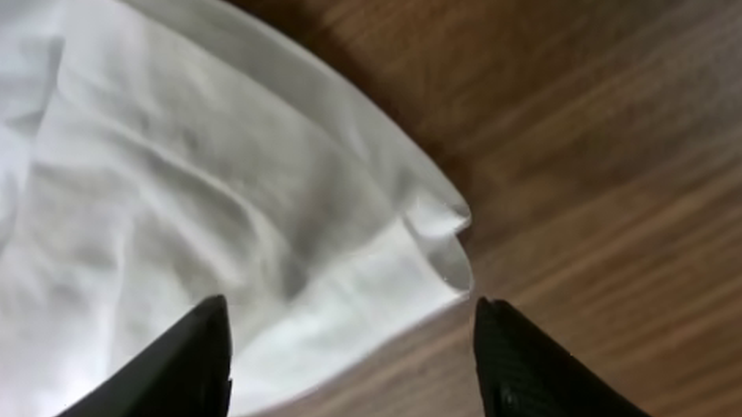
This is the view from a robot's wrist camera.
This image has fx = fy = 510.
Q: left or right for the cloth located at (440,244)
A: Right
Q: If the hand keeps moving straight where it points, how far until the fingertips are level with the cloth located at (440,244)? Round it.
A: 3cm
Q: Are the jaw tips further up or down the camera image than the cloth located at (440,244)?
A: Down
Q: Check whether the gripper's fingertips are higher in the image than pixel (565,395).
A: Yes
